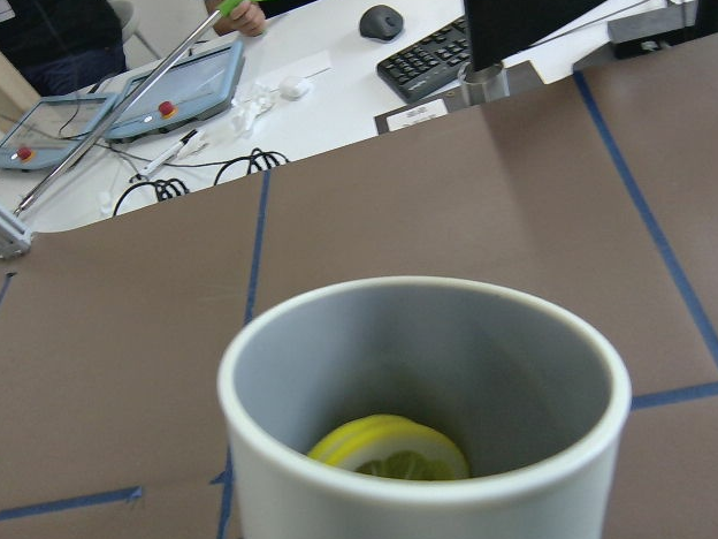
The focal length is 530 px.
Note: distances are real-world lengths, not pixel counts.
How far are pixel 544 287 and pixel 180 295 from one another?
1.329 feet

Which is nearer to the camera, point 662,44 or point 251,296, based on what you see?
point 251,296

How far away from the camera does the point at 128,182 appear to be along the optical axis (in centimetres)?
100.5

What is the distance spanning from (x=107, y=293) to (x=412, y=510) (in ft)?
2.121

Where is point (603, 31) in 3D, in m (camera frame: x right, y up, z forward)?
(0.381, 0.370, 0.821)

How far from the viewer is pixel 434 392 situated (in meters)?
0.190

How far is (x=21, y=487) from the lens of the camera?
1.744 ft

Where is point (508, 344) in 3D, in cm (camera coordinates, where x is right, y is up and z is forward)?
(4.9, -2.5, 17.3)

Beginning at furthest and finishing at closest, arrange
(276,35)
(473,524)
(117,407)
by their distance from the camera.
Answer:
(276,35) → (117,407) → (473,524)

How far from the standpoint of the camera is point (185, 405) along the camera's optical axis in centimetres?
52.5

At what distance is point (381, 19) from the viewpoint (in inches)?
39.82

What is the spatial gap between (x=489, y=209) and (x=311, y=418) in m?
0.407

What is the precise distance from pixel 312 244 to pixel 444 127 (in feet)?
0.719

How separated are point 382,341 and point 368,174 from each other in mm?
476

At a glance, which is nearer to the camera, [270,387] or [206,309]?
[270,387]

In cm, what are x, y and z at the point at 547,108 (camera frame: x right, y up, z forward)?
(21.6, 18.5, 60.9)

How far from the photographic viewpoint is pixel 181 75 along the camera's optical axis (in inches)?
45.28

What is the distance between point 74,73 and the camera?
58.13 inches

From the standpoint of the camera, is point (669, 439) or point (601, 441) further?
point (669, 439)

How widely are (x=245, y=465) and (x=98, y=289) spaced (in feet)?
2.058

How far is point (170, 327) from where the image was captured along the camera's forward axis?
23.49 inches

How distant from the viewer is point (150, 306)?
2.065 ft

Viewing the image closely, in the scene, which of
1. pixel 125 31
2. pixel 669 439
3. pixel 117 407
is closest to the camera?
pixel 669 439
